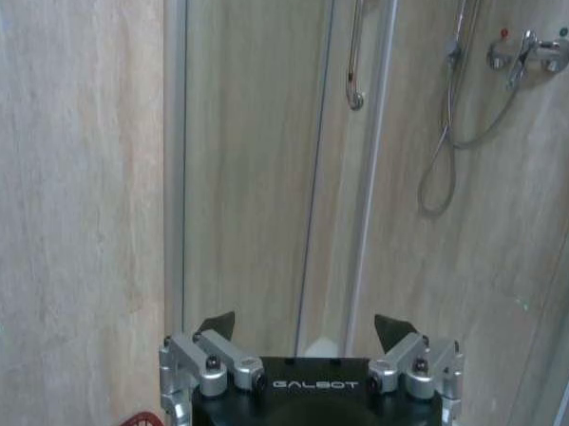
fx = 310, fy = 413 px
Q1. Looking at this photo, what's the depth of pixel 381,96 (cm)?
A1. Approx. 121.7 centimetres

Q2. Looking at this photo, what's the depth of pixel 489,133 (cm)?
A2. Approx. 99.6 centimetres

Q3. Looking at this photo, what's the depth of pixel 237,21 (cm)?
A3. Approx. 72.6 centimetres

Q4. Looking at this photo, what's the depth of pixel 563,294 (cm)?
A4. Approx. 91.1 centimetres

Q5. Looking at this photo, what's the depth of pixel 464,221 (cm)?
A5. Approx. 107.0 centimetres

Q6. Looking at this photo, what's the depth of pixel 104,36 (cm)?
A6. Approx. 58.4 centimetres

